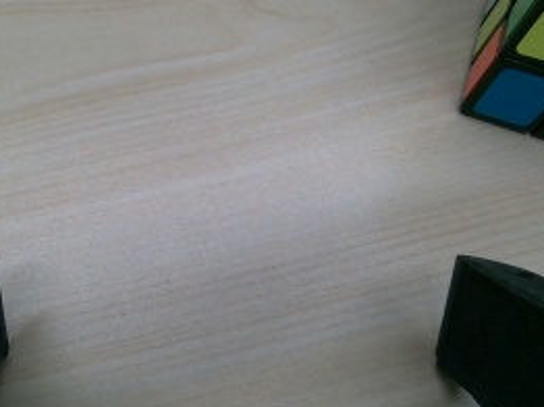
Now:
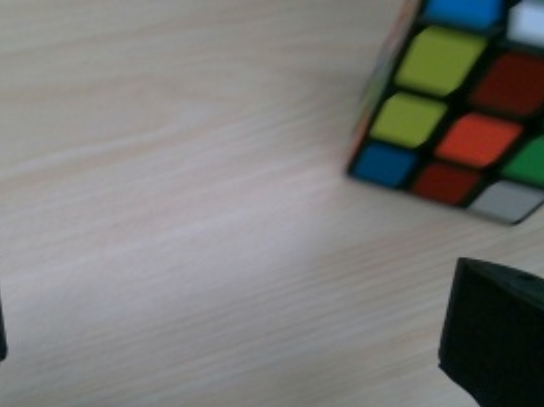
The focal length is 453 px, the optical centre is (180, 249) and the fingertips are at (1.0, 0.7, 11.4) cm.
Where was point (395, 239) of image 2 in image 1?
[520, 191]
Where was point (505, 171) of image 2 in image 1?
out of view
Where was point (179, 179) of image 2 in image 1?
[258, 107]
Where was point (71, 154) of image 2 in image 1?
[130, 73]
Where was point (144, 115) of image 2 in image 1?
[216, 32]
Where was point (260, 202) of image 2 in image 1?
[356, 138]
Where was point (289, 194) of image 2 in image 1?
[391, 130]
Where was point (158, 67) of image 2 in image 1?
out of view
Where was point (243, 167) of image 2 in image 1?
[336, 96]
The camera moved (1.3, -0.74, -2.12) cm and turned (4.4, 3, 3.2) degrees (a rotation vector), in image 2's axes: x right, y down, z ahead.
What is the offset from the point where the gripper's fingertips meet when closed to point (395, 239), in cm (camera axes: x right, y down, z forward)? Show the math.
Match in image 1: (520, 191)
Lens distortion: small
With the camera's turn undone = (520, 191) rotated by (-4.4, -3, -3.2) degrees = (479, 210)
Shift in x = 479 - 395 = 84 px
Pixels from centre = 479 - 180 = 299 px
Depth = (focal length * move right - pixels from centre * move ahead) / shift = (453 * 1.3 - 299 * (-2.12)) / 84 = (588.9 - (-633.88)) / 84 = 1222.78 / 84 = 14.6 cm
Right of the camera = (x - centre x) * depth / focal length = (395 - 180) * 14.6 / 453 = 6.9 cm
Down from the camera = (y - centre y) * depth / focal length = (239 - 249) * 14.6 / 453 = -0.3 cm
Offset = (right, down, depth) - fingertips = (6.9, -0.3, 14.6) - (1.0, 0.7, 11.4) = (5.9, -1.0, 3.2) cm
Between the fingers? no
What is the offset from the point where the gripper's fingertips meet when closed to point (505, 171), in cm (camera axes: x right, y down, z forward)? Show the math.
Match in image 1: out of view, so can't triangulate
Depth: about 12.7 cm
Right of the camera = (x - centre x) * depth / focal length = (505 - 180) * 12.7 / 453 = 9.1 cm
Down from the camera = (y - centre y) * depth / focal length = (171 - 249) * 12.7 / 453 = -2.2 cm
Offset = (right, down, depth) - fingertips = (9.1, -2.2, 12.7) - (1.0, 0.7, 11.4) = (8.1, -2.9, 1.3) cm
Between the fingers? no
